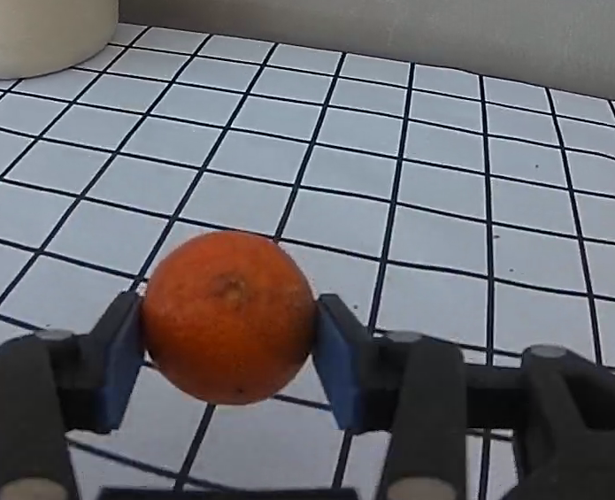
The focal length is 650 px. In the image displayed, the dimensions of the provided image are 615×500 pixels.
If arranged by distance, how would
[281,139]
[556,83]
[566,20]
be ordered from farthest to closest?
[556,83], [566,20], [281,139]

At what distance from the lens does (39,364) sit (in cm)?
8.6

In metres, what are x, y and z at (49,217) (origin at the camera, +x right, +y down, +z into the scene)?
(-0.116, -0.013, 0.282)

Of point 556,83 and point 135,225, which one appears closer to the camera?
point 135,225

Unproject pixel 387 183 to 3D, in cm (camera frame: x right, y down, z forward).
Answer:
(3.9, -3.2, 32.2)

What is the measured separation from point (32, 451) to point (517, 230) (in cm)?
27.2

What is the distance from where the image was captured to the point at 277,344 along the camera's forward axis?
4.87 inches

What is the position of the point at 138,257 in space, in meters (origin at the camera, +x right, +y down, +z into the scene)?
(-0.070, 0.004, 0.269)

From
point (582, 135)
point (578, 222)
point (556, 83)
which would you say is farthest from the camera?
point (556, 83)

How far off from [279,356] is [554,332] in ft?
0.556

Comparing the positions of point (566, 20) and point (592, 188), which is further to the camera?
point (566, 20)

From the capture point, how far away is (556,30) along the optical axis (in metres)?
0.415

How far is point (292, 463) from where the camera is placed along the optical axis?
0.205m

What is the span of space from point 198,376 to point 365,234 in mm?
178

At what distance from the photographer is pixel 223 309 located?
0.121 m

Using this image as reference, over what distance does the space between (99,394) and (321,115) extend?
0.963 ft

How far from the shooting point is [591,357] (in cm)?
24.6

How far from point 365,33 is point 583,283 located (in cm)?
25.0

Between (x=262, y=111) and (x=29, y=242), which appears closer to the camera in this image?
(x=29, y=242)

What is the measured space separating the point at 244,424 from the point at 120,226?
0.114m

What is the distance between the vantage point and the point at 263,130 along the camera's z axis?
349 mm

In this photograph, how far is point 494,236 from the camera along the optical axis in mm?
299

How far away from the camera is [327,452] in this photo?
0.687 ft
